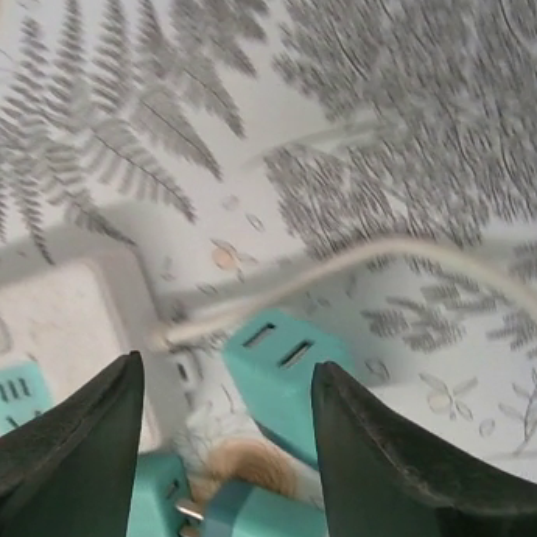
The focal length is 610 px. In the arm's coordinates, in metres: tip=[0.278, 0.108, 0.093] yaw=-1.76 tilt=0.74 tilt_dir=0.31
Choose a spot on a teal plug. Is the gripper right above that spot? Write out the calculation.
Teal plug: at (273, 354)
Going straight down, the gripper lands at: (300, 314)
Offset right in the image ≈ -0.004 m
Offset up in the image ≈ -0.010 m
Image right, in the arm's axes = (cos(yaw), sin(yaw)) = (cos(-1.76), sin(-1.76)) = (-0.188, -0.982)
Image up, in the arm's axes = (-sin(yaw), cos(yaw)) = (0.982, -0.188)
Move = offset right × image right + offset up × image up = -0.004 × (-0.188, -0.982) + (-0.010) × (0.982, -0.188) = (-0.009, 0.006) m
Goal = tip + move = (0.278, 0.108) + (-0.009, 0.006) = (0.269, 0.114) m
Length of the move = √((-0.009)² + 0.006²) = 0.011 m
Lined up (within 0.02 m)? 0.011 < 0.02, so yes
